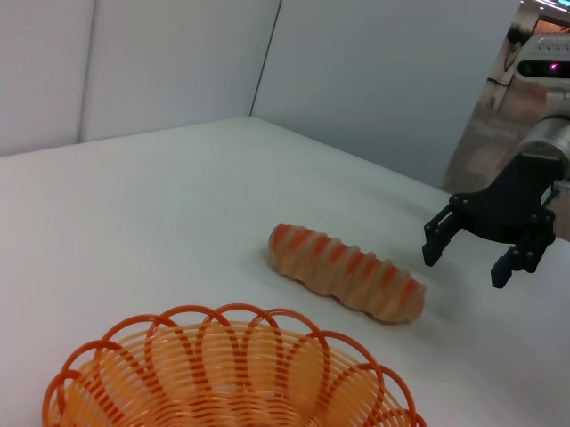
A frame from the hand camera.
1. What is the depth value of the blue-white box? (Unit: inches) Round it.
I don't see a blue-white box.
